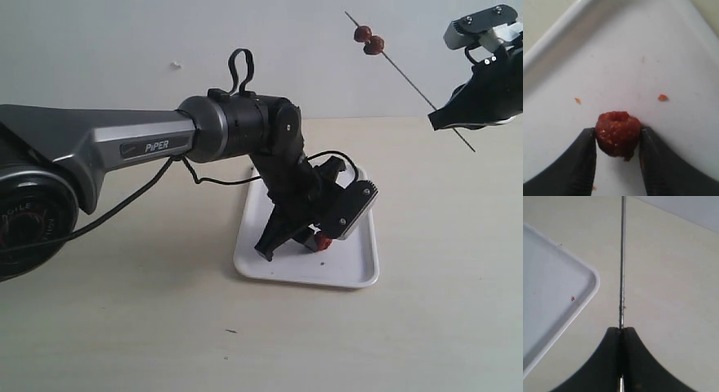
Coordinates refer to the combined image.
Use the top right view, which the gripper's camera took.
Q1. Point column 637, row 60 is it farther from camera than the white tray near column 546, row 123?
A1. No.

Q2. Do you think point column 698, row 86 or point column 539, row 142 is closer to the camera?
A2. Point column 698, row 86.

Q3. Distance between point column 686, row 60 and the white tray near column 546, row 123 please
A rough figure will do.
A3. About 11 centimeters.

Q4. Point column 608, row 187 vs point column 686, row 60, which is nearer the lens?
A4. Point column 686, row 60.

Q5. What's the depth of point column 677, row 168 in this frame? A rough figure will do.
A5. About 8 centimeters.

Q6. From where this photo was taken, how far away is point column 536, row 29? A rough figure will do.
A6. About 13 centimeters.

